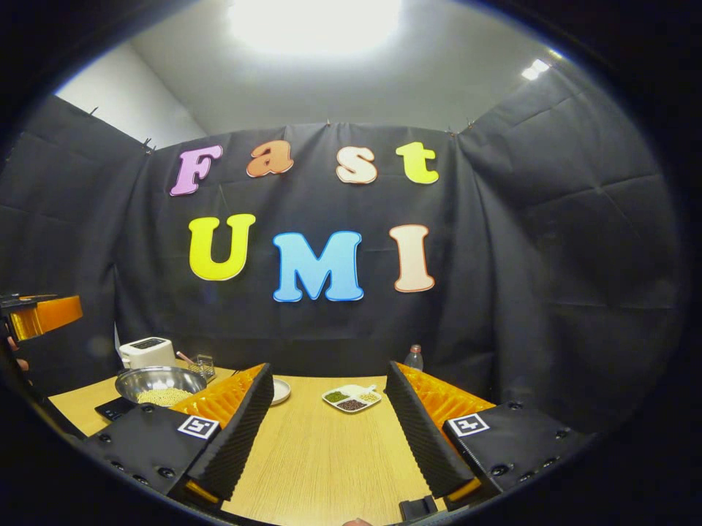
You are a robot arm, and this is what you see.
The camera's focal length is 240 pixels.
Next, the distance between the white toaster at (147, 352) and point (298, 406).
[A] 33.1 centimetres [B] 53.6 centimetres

B

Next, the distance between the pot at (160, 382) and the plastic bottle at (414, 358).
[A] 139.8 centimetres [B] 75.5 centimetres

B

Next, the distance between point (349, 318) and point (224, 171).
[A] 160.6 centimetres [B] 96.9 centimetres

B

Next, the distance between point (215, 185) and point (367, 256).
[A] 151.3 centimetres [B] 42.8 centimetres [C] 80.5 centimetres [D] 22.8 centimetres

C

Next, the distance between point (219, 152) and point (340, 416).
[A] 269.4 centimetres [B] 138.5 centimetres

B

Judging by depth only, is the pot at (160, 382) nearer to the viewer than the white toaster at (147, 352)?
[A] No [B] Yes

B

